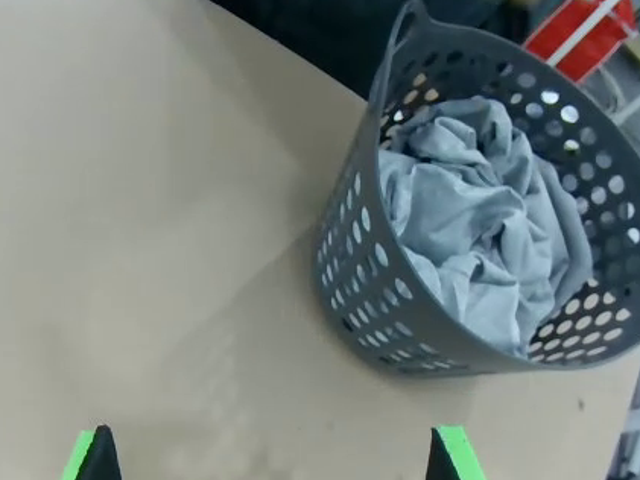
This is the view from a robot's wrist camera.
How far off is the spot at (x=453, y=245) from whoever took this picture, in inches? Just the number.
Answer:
15.7
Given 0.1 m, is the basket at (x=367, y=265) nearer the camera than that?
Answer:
No
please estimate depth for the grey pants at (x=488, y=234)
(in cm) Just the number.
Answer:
39.3
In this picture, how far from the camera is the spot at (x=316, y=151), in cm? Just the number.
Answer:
51.9
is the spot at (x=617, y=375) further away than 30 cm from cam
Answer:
Yes
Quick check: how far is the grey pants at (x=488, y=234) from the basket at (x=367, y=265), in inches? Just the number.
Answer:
4.4
